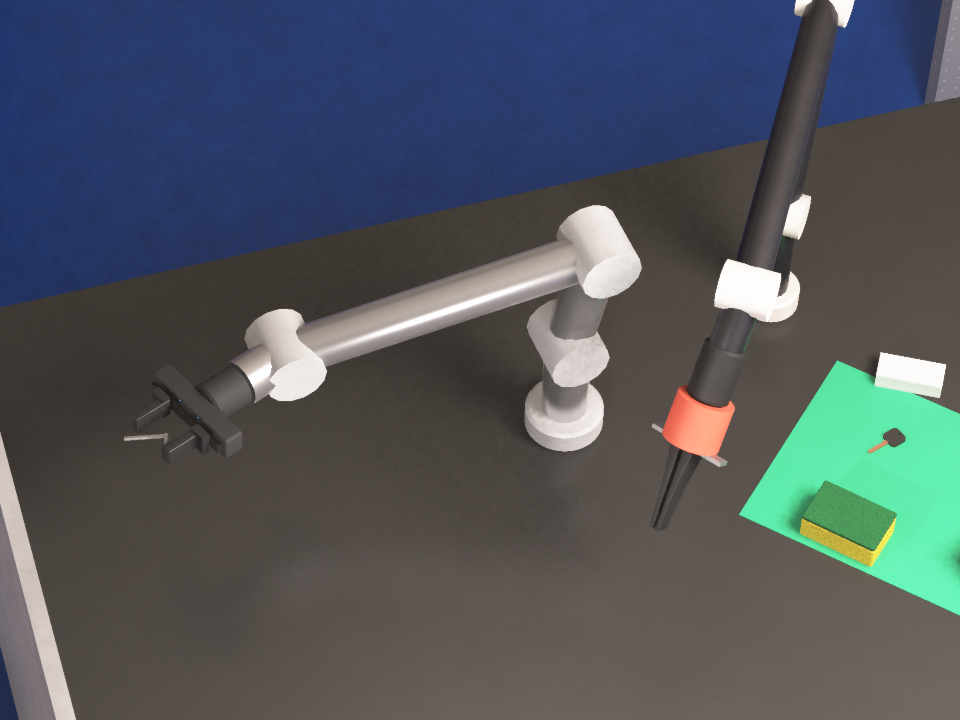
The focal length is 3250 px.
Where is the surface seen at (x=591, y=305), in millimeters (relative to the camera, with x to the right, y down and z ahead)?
(133, -65, 3892)

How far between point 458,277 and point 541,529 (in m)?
0.352

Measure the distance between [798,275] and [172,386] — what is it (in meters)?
0.898

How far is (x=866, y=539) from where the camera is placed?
155.57 inches

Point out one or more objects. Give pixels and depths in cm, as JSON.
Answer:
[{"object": "block", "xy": [910, 375], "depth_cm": 413.0}, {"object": "key", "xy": [890, 439], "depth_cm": 409.1}]

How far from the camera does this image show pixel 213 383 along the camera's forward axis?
3834mm

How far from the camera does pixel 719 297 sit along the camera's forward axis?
12.092 ft

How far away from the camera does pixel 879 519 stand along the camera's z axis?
3.970m

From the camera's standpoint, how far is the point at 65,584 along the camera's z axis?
394.4cm

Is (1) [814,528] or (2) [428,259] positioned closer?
(1) [814,528]

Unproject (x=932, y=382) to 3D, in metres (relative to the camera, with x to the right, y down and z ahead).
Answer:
(0.574, 0.029, 4.124)

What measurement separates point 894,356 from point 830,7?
495 millimetres

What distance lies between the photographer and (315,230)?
5.317 m

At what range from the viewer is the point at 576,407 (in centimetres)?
404.2

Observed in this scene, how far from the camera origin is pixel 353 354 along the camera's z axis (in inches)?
152.78

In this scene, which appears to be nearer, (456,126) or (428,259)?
(428,259)

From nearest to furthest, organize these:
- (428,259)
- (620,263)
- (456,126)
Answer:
1. (620,263)
2. (428,259)
3. (456,126)

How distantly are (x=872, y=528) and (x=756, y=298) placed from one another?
432 mm
